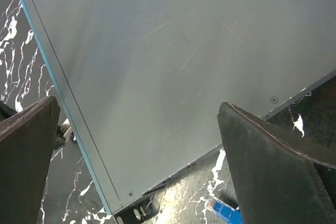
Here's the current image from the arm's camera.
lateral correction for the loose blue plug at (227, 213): right
